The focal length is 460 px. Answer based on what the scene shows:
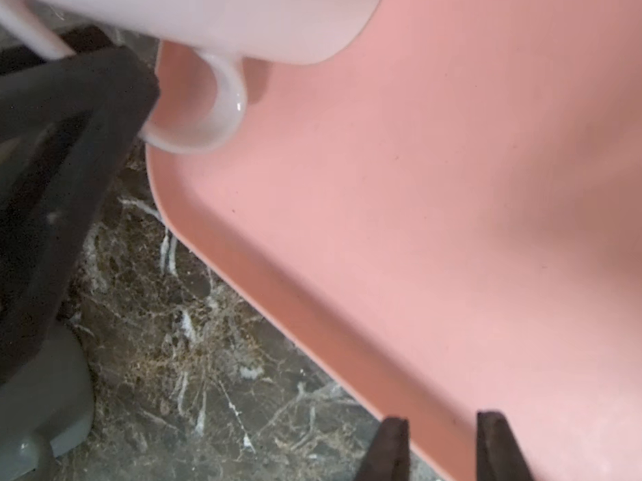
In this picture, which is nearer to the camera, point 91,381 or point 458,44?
point 458,44

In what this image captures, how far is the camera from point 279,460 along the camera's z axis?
0.220 m

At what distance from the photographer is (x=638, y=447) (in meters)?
0.109

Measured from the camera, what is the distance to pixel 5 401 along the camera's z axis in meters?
0.307

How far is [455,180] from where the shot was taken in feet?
0.433

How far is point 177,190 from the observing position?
8.81 inches

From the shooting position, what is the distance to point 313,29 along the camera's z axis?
0.458 feet

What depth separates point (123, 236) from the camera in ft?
0.929

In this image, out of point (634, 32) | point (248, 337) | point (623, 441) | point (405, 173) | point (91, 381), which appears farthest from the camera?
point (91, 381)

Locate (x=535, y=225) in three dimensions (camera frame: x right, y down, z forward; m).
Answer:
(0.059, -0.003, 0.117)

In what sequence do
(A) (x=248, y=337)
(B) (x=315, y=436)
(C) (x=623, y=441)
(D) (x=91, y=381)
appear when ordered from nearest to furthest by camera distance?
(C) (x=623, y=441), (B) (x=315, y=436), (A) (x=248, y=337), (D) (x=91, y=381)

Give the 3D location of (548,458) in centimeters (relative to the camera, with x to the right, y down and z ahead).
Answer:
(6.5, 5.9, 12.8)

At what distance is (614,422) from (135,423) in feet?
0.867

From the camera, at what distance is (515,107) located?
4.49 inches

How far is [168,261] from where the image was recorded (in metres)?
0.256

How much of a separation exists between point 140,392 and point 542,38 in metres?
0.273

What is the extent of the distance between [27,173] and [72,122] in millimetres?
18

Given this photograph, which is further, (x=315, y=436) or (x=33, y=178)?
(x=315, y=436)

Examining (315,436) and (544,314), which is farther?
(315,436)

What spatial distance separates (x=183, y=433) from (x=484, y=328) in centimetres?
18.9

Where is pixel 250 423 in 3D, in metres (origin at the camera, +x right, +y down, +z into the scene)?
(-0.027, 0.074, 0.230)
